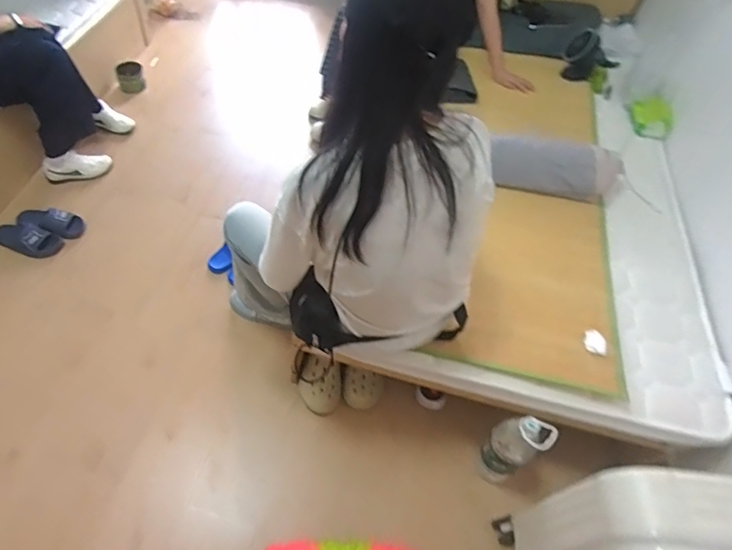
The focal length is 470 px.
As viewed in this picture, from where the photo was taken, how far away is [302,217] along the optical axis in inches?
35.20

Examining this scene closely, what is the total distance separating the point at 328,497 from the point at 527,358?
733 millimetres

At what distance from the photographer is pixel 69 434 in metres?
1.400

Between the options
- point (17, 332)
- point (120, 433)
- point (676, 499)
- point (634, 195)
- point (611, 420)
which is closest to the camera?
point (676, 499)

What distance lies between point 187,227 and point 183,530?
1.200 meters

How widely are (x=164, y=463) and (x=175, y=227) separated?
3.336 feet

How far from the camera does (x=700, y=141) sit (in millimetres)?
1921

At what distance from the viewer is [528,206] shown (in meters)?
1.526

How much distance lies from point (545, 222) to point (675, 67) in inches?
48.87

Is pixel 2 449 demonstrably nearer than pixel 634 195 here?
Yes

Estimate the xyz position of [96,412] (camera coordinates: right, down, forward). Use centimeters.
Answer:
(-88.1, 44.9, 144.8)

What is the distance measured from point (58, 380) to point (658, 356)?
1.896 meters

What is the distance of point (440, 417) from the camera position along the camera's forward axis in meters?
1.604

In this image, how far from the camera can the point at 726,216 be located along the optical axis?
1.651m

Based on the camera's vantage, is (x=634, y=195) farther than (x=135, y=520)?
Yes

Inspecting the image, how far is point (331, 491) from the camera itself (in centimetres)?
147.7

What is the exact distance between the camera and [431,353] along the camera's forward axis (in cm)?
127.5

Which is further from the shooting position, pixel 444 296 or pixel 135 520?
pixel 135 520

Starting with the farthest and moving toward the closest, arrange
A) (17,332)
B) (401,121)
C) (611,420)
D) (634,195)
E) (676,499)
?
1. (634,195)
2. (17,332)
3. (611,420)
4. (676,499)
5. (401,121)

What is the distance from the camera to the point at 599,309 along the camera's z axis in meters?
1.399

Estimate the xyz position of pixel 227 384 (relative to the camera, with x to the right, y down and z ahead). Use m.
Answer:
(-0.470, 0.370, 1.546)

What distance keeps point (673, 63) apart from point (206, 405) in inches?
93.03

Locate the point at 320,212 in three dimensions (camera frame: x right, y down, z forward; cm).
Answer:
(-8.7, -11.5, 86.1)
